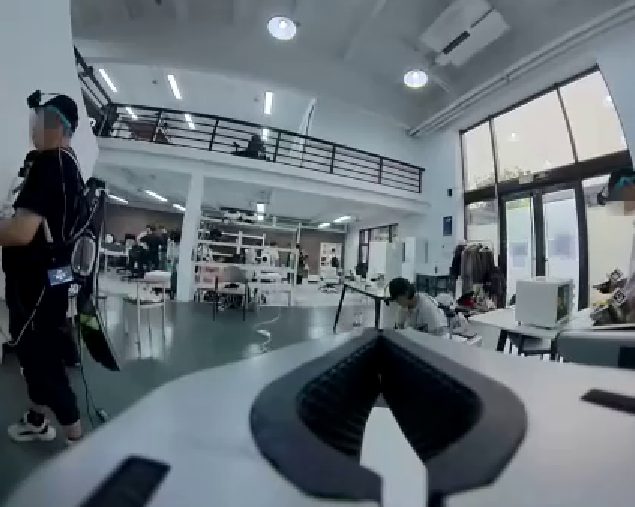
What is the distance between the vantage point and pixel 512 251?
3.627m

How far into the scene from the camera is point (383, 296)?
2478mm

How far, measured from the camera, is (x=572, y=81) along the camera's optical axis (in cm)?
181.4

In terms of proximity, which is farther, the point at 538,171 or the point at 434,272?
the point at 434,272

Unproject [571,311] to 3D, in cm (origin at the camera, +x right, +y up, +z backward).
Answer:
(178.1, -53.6, -101.3)

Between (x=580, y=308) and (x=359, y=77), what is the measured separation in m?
7.878

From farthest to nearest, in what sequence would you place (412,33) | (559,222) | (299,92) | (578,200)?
1. (299,92)
2. (412,33)
3. (559,222)
4. (578,200)

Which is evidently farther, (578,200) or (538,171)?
(538,171)

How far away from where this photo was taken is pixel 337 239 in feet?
32.585

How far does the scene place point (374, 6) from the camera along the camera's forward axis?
3.135 m

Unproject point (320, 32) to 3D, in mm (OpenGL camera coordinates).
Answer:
(-287, 5641, -4286)

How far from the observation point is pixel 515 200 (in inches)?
138.36

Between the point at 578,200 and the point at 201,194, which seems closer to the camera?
the point at 578,200

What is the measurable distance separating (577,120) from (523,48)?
1997mm

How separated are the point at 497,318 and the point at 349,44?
692.2cm

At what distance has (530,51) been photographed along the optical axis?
2.072 meters

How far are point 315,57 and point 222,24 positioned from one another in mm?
2824

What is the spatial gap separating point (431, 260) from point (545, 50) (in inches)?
225.25

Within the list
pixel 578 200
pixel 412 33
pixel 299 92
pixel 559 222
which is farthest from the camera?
pixel 299 92

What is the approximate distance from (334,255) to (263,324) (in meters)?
6.258

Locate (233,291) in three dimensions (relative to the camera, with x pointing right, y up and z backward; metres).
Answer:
(-1.560, -0.721, -4.315)

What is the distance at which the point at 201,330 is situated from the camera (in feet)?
10.921

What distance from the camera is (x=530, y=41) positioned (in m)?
1.991
